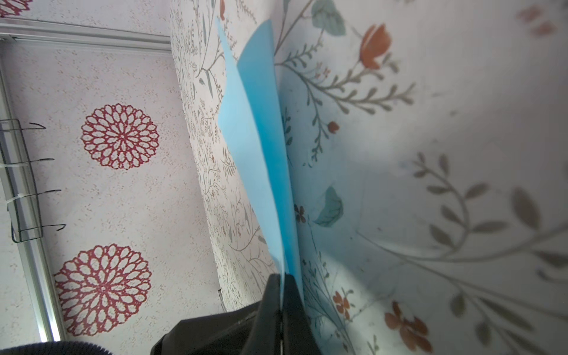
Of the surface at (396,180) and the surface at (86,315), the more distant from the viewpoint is the surface at (86,315).
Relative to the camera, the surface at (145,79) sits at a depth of 0.58m.
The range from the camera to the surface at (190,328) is 0.13m.
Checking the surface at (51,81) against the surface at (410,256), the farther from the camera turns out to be the surface at (51,81).
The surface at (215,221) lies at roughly 0.43m from the camera.
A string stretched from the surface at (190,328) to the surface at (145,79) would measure 0.66m.
